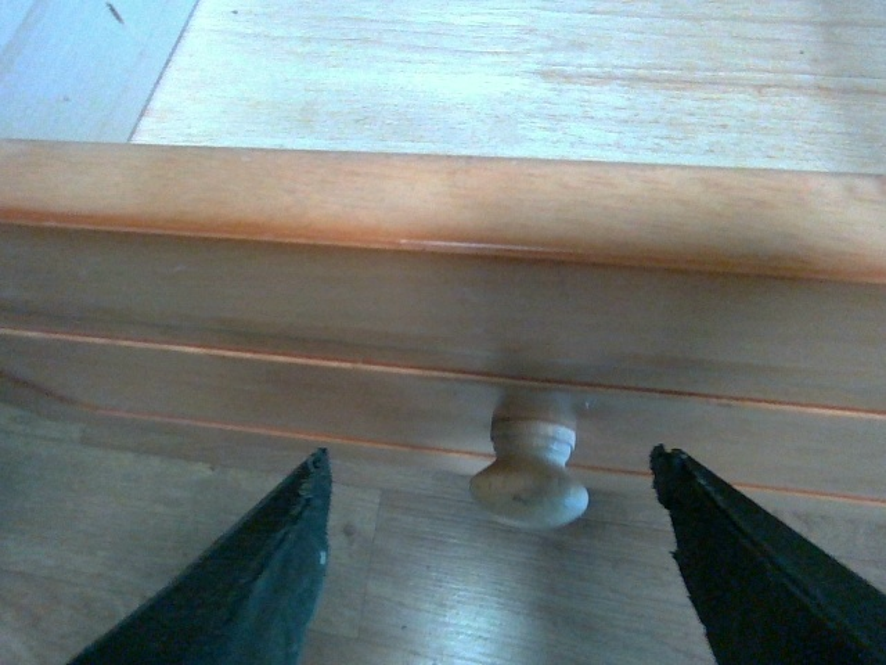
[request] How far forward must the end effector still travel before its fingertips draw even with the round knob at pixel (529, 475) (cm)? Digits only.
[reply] 0.5
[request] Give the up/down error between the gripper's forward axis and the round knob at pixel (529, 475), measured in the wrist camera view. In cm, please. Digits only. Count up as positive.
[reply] -0.8
